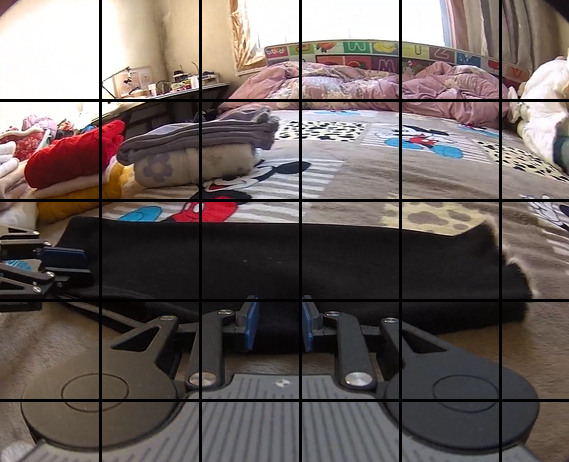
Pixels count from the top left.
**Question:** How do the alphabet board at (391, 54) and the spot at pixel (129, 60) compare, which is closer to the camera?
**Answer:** the alphabet board at (391, 54)

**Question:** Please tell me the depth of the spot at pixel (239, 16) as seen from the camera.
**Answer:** 1.401 m

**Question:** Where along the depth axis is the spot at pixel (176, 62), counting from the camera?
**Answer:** 1.763 m

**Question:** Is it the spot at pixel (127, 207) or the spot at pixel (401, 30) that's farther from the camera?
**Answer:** the spot at pixel (401, 30)

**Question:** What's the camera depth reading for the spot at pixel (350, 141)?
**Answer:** 0.574 m

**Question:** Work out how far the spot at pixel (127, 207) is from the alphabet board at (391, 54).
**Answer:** 1.622 m

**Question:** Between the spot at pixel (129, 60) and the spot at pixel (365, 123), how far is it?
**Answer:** 1.912 m

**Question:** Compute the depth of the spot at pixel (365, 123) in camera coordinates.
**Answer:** 0.802 m

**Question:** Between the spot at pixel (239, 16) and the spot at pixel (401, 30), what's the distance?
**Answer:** 1.135 m

